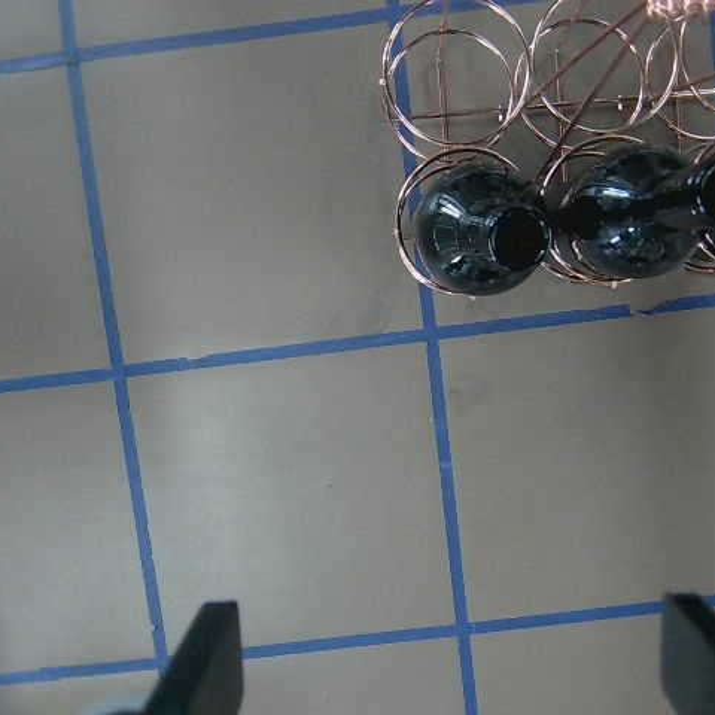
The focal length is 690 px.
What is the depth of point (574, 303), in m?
0.53
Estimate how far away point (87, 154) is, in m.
0.52
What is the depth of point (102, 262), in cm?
52.4
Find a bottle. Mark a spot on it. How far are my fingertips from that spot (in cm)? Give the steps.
Where the fingertips would meet: at (447, 612), depth ≈ 16.0 cm
Bottle: at (483, 230), depth ≈ 28.1 cm
Forward = object depth - fingertip depth = 28.1 - 16.0 = 12.1 cm
Right of the fingertips ≈ 2.3 cm
Down from the fingertips ≈ -11.0 cm
Distance = √(forward² + right² + down²) = √(12.1² + 2.3² + (-11.0)²) = 16.5 cm
